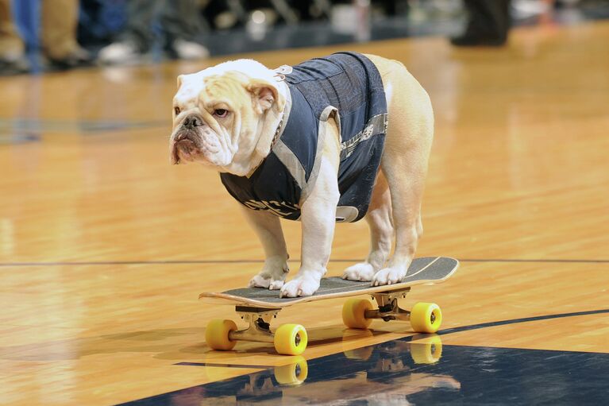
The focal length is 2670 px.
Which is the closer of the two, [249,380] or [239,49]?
[249,380]

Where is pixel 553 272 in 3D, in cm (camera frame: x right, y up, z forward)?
(91, -25, 983)

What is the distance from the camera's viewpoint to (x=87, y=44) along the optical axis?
34152 mm

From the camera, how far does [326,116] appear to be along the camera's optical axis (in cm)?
781

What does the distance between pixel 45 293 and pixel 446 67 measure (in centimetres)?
1842

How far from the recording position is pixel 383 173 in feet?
28.0

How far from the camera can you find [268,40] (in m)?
33.8

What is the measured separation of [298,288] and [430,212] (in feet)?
16.2

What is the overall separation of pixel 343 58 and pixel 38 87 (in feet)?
58.3

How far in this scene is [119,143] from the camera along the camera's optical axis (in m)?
18.6

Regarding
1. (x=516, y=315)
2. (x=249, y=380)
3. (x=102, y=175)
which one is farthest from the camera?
(x=102, y=175)

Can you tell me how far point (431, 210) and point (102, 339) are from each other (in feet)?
15.6

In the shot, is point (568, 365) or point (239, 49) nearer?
point (568, 365)

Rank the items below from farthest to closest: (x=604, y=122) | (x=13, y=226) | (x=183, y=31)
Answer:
(x=183, y=31) > (x=604, y=122) > (x=13, y=226)

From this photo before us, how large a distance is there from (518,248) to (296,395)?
13.9 feet

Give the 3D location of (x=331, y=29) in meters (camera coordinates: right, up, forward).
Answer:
(0.38, 2.41, 37.16)

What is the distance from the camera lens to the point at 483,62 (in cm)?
2879

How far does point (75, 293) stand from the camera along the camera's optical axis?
963 cm

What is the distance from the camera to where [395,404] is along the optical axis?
21.1ft

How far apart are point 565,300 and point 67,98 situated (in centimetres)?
1556

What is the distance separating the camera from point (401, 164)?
8350 mm

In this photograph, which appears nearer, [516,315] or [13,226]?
[516,315]

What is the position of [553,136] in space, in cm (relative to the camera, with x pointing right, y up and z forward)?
(166, 45, 1789)
